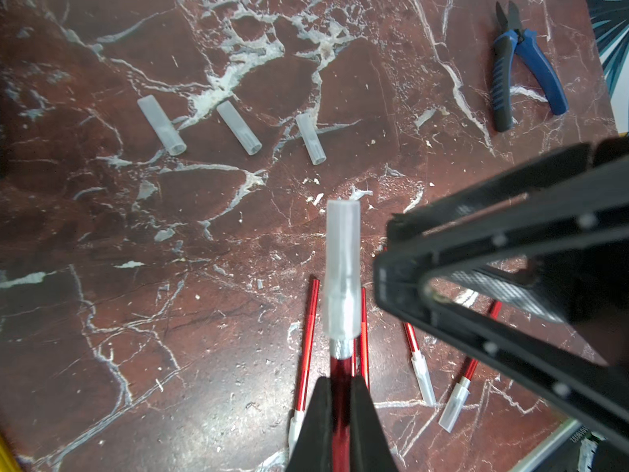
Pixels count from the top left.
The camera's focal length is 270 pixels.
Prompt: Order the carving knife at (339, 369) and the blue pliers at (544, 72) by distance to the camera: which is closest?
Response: carving knife

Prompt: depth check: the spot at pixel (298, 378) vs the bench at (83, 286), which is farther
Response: spot at pixel (298, 378)

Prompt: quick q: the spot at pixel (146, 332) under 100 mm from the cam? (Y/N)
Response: N.

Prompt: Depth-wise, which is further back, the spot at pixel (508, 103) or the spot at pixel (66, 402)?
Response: spot at pixel (508, 103)

